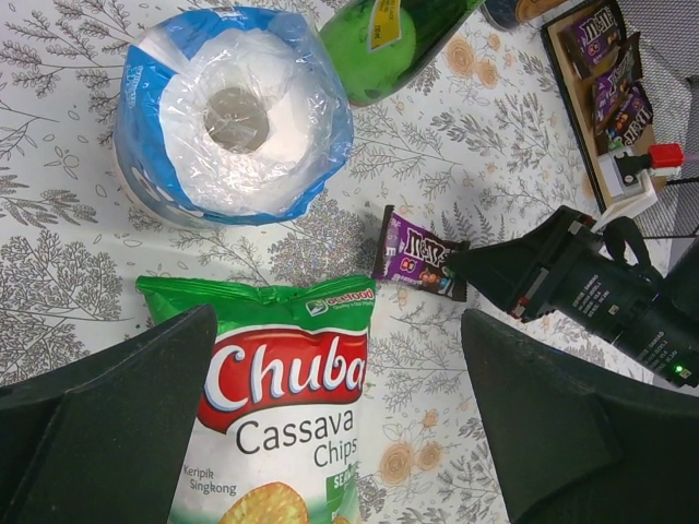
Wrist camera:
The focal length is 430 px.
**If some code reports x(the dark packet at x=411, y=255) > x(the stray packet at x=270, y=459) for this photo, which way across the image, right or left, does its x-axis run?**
Right.

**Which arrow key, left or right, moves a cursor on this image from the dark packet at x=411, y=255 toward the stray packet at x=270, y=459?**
Left.

